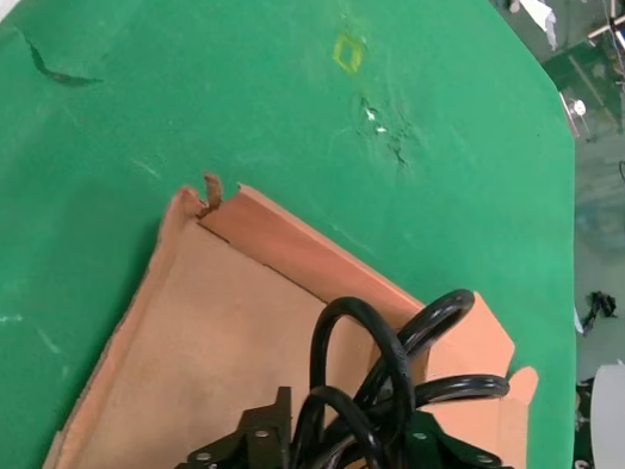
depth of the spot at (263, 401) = 0.30 m
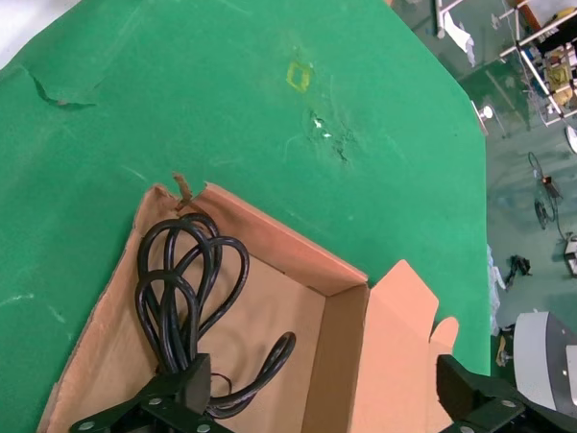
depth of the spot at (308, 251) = 0.32 m
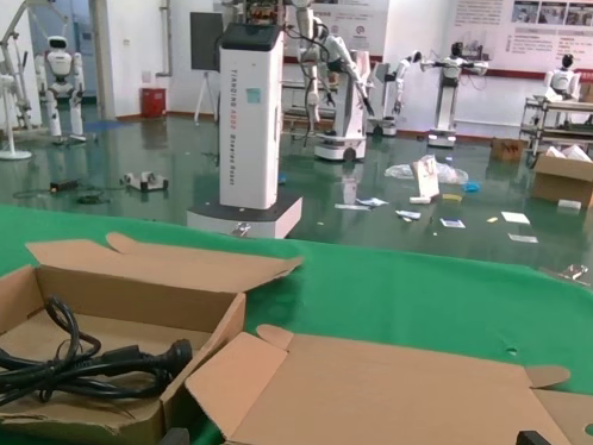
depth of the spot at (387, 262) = 0.73 m
